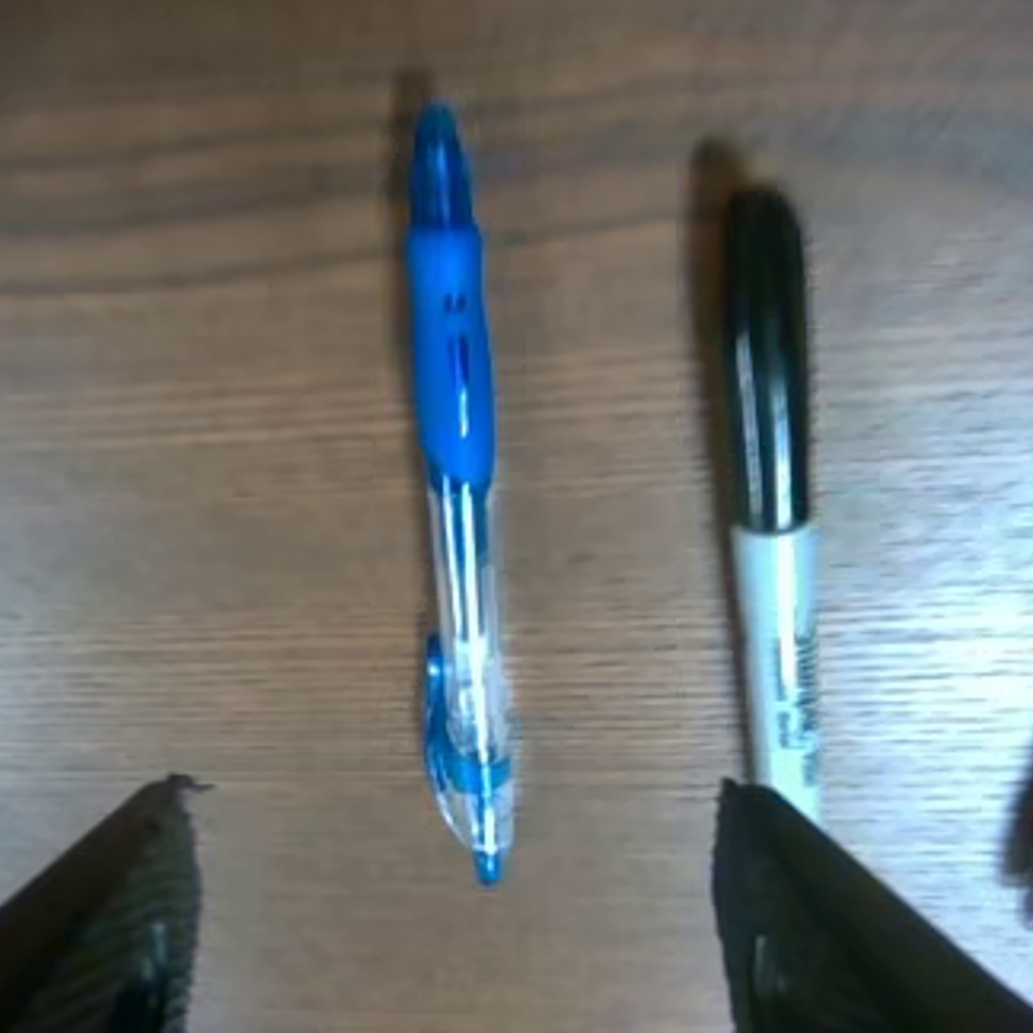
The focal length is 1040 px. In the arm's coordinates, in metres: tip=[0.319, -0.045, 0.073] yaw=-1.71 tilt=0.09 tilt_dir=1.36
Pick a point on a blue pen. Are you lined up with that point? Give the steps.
Blue pen: at (467, 734)
Where the gripper would land: (510, 461)
Gap right in the image ≈ -0.006 m
Gap up in the image ≈ -0.052 m
Image right, in the arm's axes = (cos(yaw), sin(yaw)) = (cos(-1.71), sin(-1.71)) = (-0.139, -0.990)
Image up, in the arm's axes = (-sin(yaw), cos(yaw)) = (0.990, -0.139)
Move = gap right × image right + gap up × image up = -0.006 × (-0.139, -0.990) + (-0.052) × (0.990, -0.139) = (-0.051, 0.013) m
New position = tip + move = (0.319, -0.045) + (-0.051, 0.013) = (0.268, -0.032) m
Length of the move = √((-0.051)² + 0.013²) = 0.053 m
Lined up (within 0.02 m)? 0.053 ≥ 0.02, so no
